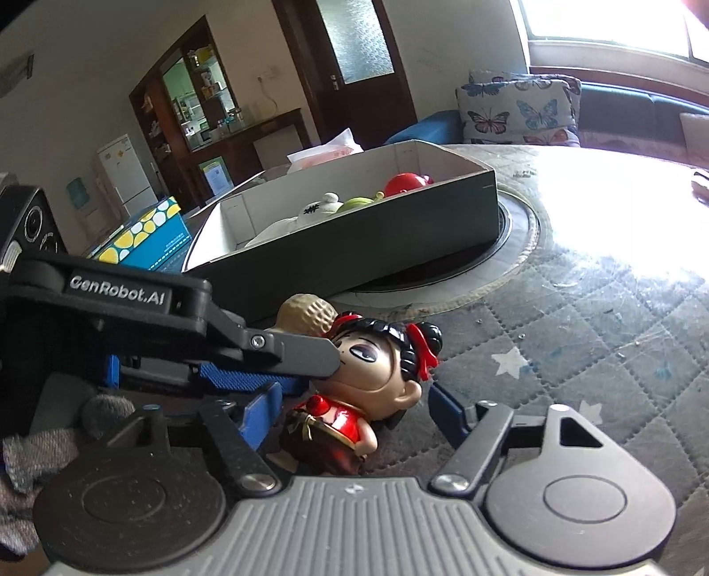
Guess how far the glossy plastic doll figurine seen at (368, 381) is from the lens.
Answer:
Approximately 14cm.
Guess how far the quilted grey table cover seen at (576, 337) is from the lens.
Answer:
Approximately 18cm.
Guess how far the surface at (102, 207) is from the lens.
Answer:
Approximately 337cm.
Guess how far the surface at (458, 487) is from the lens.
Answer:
Approximately 6cm.
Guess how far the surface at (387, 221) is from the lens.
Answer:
Approximately 26cm.
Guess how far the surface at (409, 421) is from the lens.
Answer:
Approximately 18cm.
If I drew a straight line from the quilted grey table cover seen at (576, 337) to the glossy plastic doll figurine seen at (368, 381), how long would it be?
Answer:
Approximately 15cm.
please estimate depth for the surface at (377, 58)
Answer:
Approximately 202cm.
